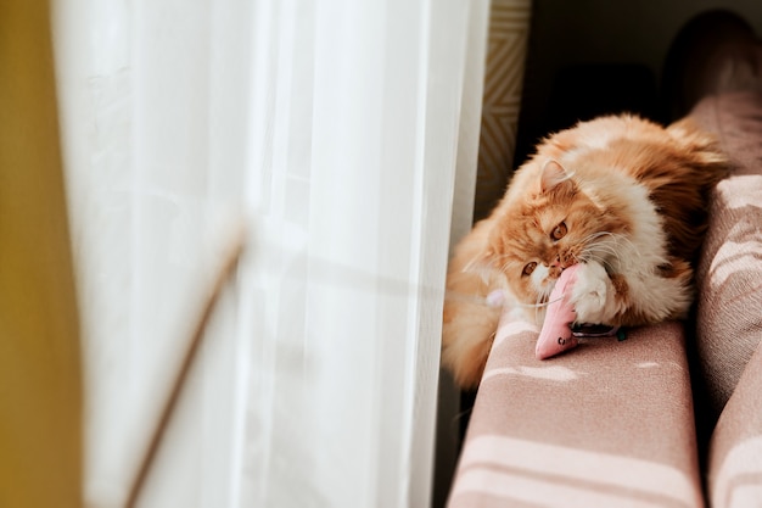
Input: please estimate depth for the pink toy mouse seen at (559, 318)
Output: 108.4 cm
